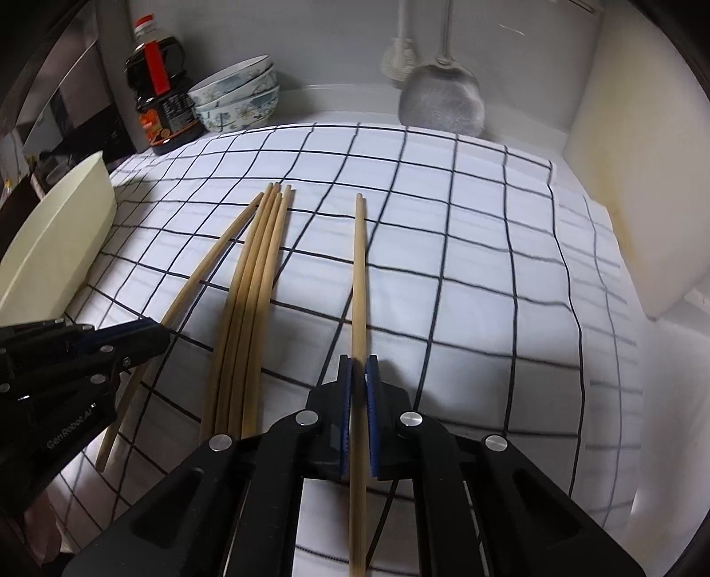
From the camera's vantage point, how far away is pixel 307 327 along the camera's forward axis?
143 mm

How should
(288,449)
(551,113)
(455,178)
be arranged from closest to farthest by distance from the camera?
(288,449) < (455,178) < (551,113)

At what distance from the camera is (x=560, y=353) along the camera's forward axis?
120 millimetres

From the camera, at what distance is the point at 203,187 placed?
22.7cm

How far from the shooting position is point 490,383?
120 mm

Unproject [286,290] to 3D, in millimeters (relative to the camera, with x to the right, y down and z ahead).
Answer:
(-41, -7, 156)

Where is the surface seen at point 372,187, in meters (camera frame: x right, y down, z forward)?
(0.013, -0.093, 0.205)

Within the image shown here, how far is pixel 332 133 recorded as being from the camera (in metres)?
0.23

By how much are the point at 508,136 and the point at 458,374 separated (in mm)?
350

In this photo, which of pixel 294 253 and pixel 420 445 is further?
pixel 294 253

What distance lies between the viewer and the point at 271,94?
0.845 feet

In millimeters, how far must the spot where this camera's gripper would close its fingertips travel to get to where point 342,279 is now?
59

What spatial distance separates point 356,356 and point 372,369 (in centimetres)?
2.5

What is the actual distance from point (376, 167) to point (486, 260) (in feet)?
0.41

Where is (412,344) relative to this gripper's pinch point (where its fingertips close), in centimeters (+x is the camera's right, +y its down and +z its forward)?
(2.7, -1.6, 0.6)

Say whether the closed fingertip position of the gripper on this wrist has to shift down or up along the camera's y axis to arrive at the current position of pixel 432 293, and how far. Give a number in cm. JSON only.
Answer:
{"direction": "up", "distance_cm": 4.2}

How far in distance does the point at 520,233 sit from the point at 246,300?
0.20 metres

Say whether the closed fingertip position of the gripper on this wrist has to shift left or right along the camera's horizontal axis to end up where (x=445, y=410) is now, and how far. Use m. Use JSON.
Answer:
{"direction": "right", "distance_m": 0.040}

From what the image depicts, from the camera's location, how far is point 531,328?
0.430 feet

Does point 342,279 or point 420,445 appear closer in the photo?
point 420,445

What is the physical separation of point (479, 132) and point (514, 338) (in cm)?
23.2

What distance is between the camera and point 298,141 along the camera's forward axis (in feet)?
0.76

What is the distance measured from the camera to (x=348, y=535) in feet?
0.28

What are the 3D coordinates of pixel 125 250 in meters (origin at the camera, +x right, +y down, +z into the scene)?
(-0.221, -0.050, 0.189)

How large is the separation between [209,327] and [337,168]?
166 mm

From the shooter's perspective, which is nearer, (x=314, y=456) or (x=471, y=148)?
(x=314, y=456)

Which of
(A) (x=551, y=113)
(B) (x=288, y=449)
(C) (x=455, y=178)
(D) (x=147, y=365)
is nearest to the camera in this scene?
(B) (x=288, y=449)
